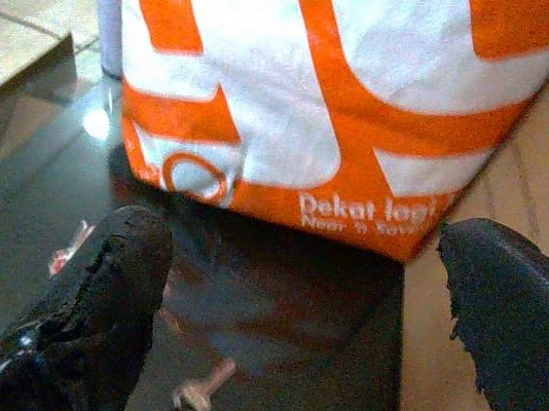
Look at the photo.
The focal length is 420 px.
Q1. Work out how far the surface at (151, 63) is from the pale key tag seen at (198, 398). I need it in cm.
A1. Straight-line distance, the surface at (151, 63) to the pale key tag seen at (198, 398): 22.7 centimetres.

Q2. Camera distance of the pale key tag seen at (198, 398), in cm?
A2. Measured from the camera, the pale key tag seen at (198, 398) is 25.7 centimetres away.

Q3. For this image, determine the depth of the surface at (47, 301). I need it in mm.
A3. The distance from the camera to the surface at (47, 301) is 64 millimetres.

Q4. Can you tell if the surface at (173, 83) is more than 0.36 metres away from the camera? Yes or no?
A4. No

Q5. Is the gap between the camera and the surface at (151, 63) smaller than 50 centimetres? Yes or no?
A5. Yes

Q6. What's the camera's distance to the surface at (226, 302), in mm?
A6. Along the camera's viewing axis, the surface at (226, 302) is 307 millimetres out.

